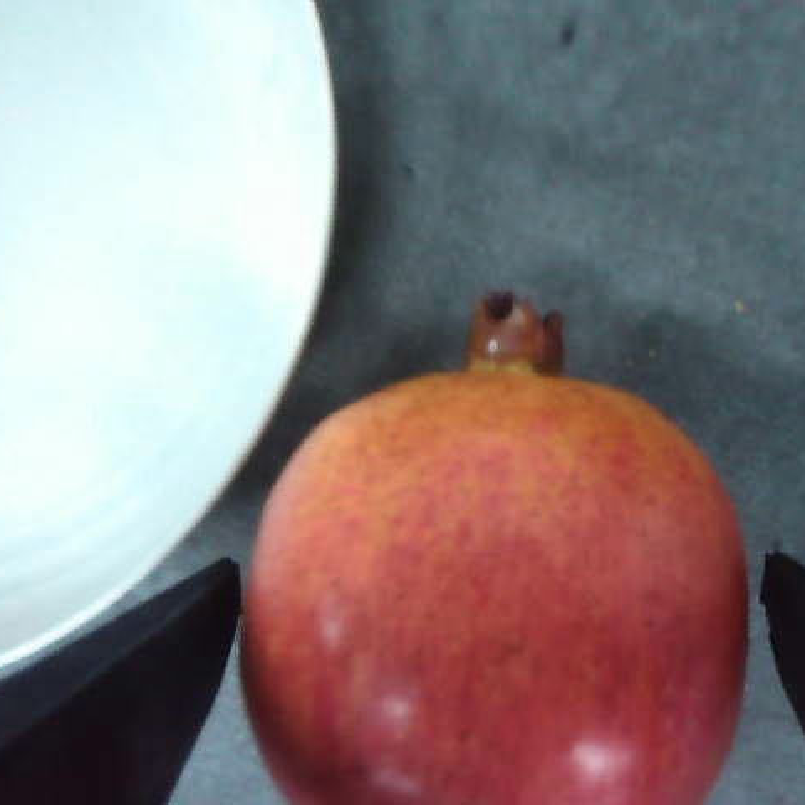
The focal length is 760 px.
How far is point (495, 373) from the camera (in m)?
0.11
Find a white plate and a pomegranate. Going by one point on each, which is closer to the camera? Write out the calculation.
White plate: pixel (146, 141), depth ≈ 16.2 cm
Pomegranate: pixel (497, 596), depth ≈ 8.6 cm
Depths: 8.6 < 16.2
Answer: pomegranate
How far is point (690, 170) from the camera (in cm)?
15.5
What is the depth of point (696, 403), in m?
0.15
